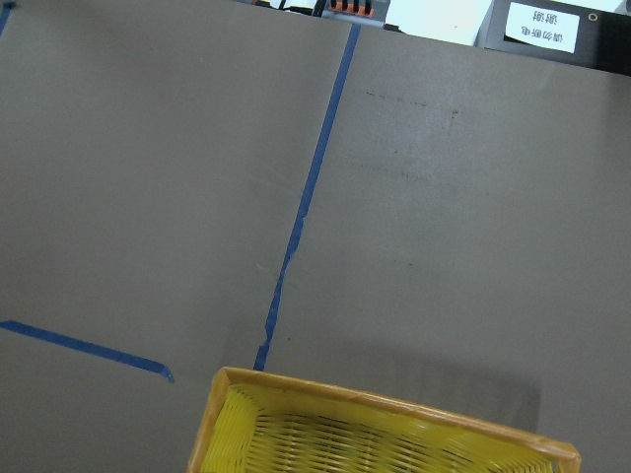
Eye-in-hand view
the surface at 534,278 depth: 43.6 cm
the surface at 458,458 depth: 39.4 cm
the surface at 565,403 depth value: 41.1 cm
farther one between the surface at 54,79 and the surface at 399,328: the surface at 54,79
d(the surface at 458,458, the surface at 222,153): 36.8 cm
